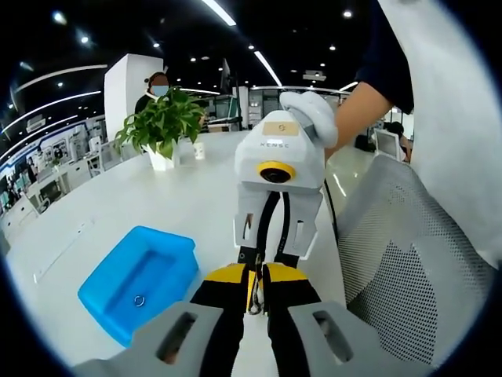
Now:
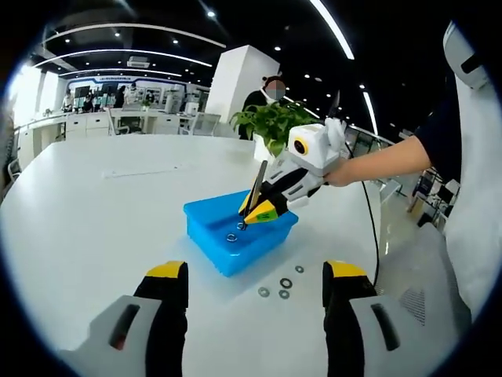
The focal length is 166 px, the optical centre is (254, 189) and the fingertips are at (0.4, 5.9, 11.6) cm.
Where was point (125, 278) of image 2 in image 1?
out of view
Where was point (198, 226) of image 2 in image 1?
[100, 309]
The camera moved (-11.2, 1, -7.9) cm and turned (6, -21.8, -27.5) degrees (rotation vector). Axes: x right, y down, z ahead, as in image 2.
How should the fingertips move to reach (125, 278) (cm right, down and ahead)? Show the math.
Same point in image 1: out of view, so can't triangulate
Depth ≈ 13.6 cm
Right of the camera ≈ -15.9 cm
Down from the camera ≈ 11.0 cm
Offset = (right, down, depth) - fingertips = (-15.9, 11.0, 13.6) - (0.4, 5.9, 11.6) = (-16.3, 5.1, 2.0) cm
Would closing now pinch that exact spot? no
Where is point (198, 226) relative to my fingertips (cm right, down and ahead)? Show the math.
Same point in image 1: (100, 309)
Lens distortion: too large to triangulate
Depth ≈ 20.6 cm
Right of the camera ≈ -7.3 cm
Down from the camera ≈ 4.9 cm
Offset = (right, down, depth) - fingertips = (-7.3, 4.9, 20.6) - (0.4, 5.9, 11.6) = (-7.7, -1.0, 9.0) cm
Would closing now pinch that exact spot? no
